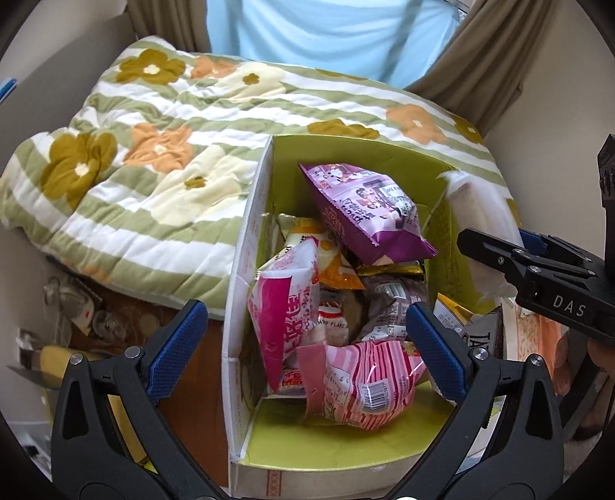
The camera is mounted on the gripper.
Operator: So how far away from us is the bed at pixel (153, 162) in this picture? Tell me briefly.
Robot: Its depth is about 56.7 centimetres.
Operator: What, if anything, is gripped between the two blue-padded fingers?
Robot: The fingers are open and nothing appears to be gripped between them.
Operator: How far is the striped pink bag at pixel (361, 380) to the purple bag at pixel (364, 207)? Tell me briefly.
Robot: Around 14.5 centimetres, point to point.
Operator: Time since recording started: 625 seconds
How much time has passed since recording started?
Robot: 625 seconds have passed since recording started.
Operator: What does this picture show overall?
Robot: An open gripper is above a box filled with colourful packaged bags, with a flower-patterned striped bed behind it.
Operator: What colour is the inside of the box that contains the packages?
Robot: The inside of the box is yellowish green.
Operator: Verify: the purple bag at pixel (364, 207) has smaller depth from the camera than the striped pink bag at pixel (361, 380). Yes or no?
Robot: No
